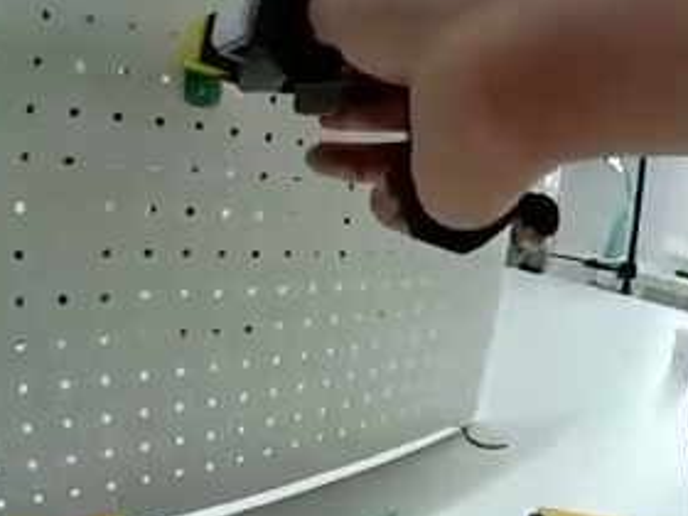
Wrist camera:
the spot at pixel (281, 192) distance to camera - 13.6 inches
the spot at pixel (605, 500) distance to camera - 16.8 inches
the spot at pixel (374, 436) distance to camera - 18.4 inches
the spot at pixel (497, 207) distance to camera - 5.3 inches
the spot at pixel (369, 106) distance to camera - 8.6 inches
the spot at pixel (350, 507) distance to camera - 15.7 inches
